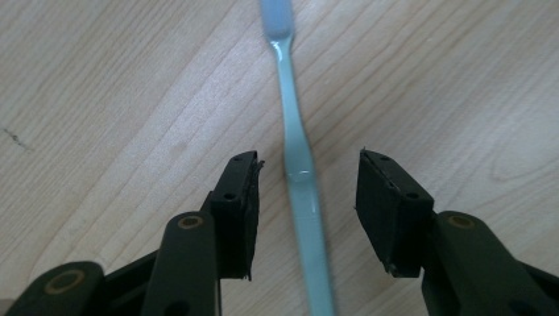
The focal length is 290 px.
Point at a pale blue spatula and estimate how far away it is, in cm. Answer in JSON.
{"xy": [298, 158], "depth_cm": 12.7}
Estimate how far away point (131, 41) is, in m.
0.123
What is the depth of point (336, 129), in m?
0.127
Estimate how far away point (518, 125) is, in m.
0.122
